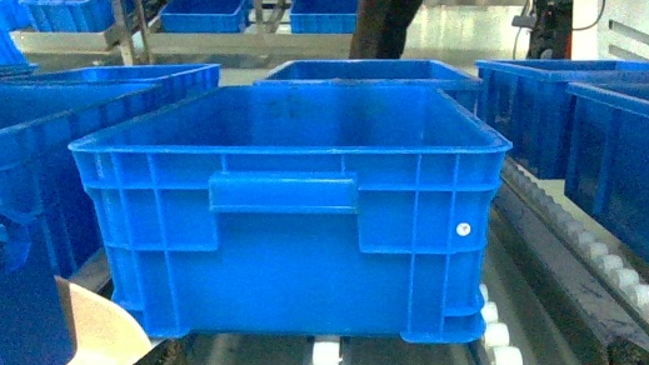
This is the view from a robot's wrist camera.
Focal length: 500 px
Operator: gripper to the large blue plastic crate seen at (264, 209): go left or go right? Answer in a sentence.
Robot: I'd say left.
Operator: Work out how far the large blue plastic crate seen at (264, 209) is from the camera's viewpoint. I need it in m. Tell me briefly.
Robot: 0.347 metres, roughly.
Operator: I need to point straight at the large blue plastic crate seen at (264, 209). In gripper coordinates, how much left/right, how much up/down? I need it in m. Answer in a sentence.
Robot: You'd move 0.067 metres left and 0.082 metres down.
